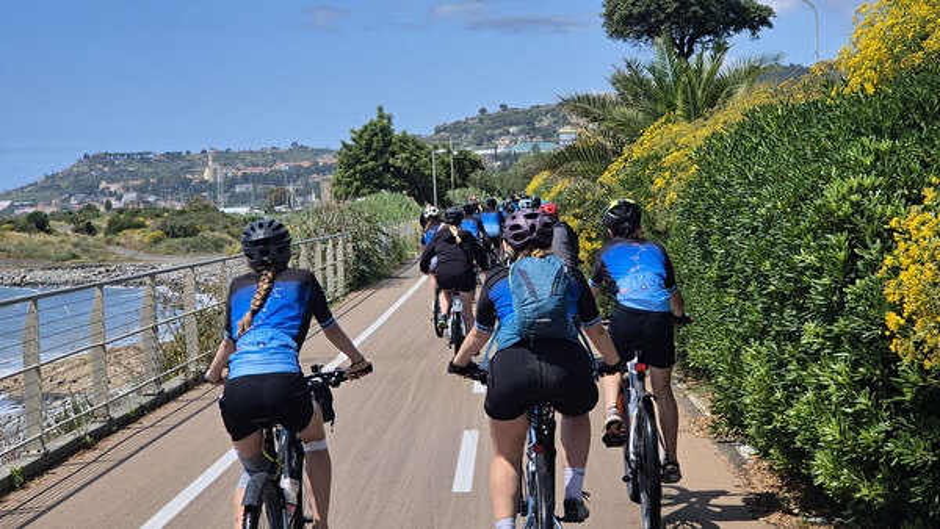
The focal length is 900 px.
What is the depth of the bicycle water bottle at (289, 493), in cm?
458.2
